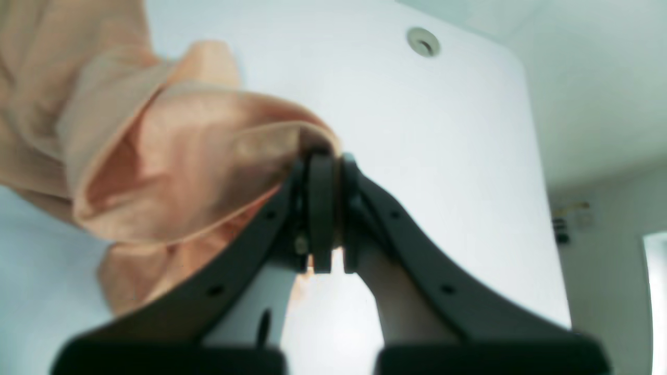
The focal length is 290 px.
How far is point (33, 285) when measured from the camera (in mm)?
218

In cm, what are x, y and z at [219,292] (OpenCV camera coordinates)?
(-2.4, 2.2, 5.9)

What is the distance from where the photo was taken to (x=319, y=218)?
9.5cm

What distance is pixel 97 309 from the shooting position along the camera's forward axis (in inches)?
8.87

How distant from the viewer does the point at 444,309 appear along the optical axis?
5.3 cm

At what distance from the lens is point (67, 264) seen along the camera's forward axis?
0.752 feet

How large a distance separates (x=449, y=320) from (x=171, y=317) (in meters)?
0.050

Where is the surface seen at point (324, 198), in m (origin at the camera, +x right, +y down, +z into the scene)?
(-0.003, 0.003, 0.096)

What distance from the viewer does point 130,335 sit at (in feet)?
0.155

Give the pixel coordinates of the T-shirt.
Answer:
[183, 167]

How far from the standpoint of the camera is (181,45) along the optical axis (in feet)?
1.059

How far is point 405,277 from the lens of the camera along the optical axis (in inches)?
2.52
